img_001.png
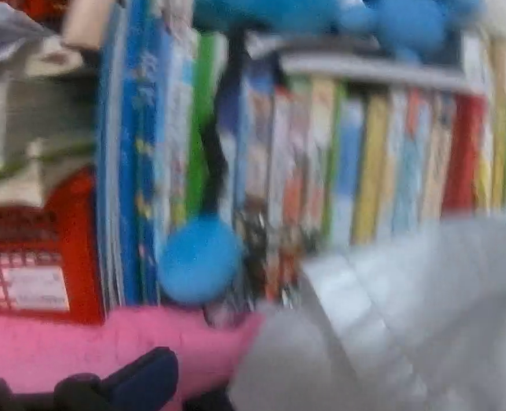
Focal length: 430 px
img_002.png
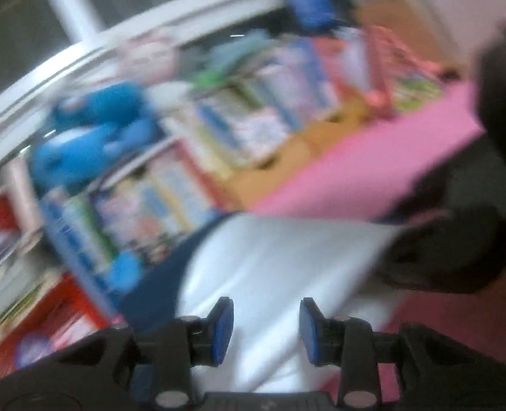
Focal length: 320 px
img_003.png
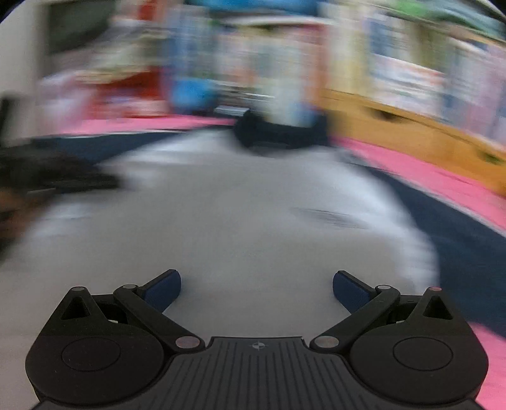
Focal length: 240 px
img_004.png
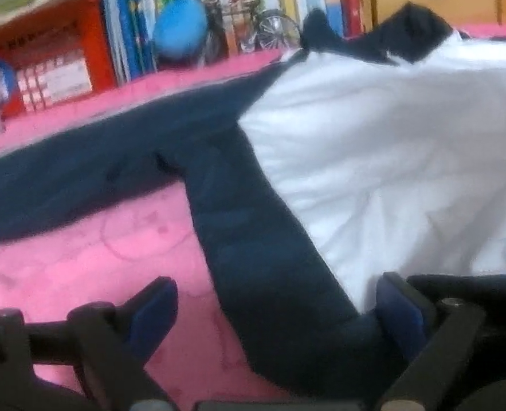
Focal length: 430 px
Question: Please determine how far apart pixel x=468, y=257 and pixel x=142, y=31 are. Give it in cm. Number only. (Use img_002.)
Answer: 91.8

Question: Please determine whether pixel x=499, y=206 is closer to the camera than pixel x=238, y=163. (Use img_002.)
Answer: Yes.

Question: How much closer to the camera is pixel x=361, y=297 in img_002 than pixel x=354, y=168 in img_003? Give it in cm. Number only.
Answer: 8.0

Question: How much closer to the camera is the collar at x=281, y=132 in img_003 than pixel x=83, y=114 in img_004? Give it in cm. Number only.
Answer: 9.1

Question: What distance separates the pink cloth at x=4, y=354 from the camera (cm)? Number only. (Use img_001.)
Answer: 30.7

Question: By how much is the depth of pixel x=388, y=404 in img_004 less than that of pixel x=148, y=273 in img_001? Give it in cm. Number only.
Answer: 32.2

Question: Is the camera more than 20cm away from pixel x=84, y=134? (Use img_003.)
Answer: Yes.

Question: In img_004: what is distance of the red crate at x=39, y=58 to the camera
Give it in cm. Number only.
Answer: 47.2

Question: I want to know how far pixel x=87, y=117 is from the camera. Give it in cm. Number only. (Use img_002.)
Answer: 60.8

